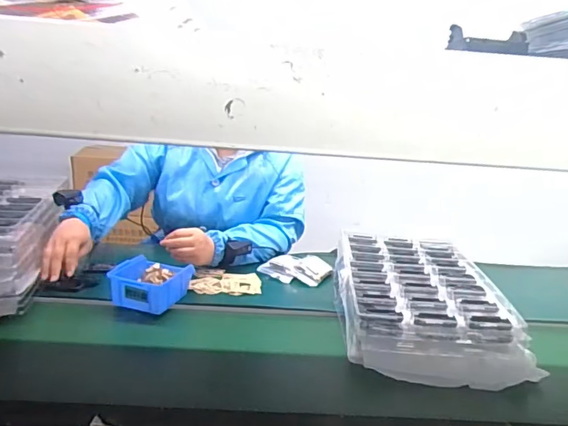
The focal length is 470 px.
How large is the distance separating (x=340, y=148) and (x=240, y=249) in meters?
0.918

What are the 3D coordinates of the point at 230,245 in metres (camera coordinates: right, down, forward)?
(-0.125, 0.076, 1.114)

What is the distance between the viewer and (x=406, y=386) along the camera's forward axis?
2.455ft

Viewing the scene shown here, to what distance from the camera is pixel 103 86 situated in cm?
21.7

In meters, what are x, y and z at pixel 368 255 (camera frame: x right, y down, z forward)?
(0.193, 0.097, 1.072)

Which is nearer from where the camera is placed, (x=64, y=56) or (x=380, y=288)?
(x=64, y=56)

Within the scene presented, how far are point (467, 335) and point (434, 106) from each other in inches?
25.50

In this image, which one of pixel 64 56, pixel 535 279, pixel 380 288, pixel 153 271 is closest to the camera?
pixel 64 56

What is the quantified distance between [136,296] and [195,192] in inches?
16.76

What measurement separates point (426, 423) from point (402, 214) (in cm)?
168.4

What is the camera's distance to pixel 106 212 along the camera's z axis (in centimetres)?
117.0

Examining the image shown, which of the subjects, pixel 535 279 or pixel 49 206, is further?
pixel 535 279

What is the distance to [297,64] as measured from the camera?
0.694 feet

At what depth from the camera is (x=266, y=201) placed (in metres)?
1.249

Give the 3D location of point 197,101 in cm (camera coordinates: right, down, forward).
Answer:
(-3.9, -5.1, 21.7)

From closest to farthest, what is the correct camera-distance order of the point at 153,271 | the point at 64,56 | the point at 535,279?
the point at 64,56 < the point at 153,271 < the point at 535,279

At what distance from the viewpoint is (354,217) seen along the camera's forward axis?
2302 millimetres

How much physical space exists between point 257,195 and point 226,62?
104.8 centimetres

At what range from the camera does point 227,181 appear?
129.5 cm

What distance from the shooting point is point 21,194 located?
1183 millimetres

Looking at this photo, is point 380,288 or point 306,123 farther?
point 380,288

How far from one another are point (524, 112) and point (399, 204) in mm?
2079

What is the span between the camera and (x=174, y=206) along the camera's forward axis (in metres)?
1.286
